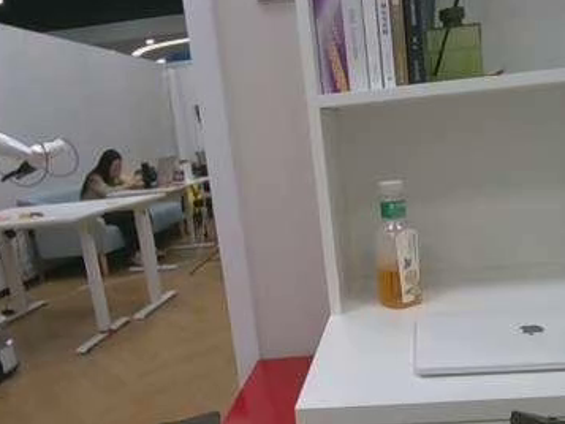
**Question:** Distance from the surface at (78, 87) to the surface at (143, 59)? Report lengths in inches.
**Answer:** The distance is about 42.8 in.

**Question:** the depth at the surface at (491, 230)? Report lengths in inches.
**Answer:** Looks like 45.7 in.

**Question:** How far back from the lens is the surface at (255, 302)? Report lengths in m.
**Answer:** Its depth is about 1.281 m.

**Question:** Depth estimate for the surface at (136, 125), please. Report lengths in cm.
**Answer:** 636.1 cm, roughly.

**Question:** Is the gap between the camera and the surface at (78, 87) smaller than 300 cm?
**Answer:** Nope.

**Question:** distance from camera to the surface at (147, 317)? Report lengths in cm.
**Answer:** Estimated at 398.9 cm.

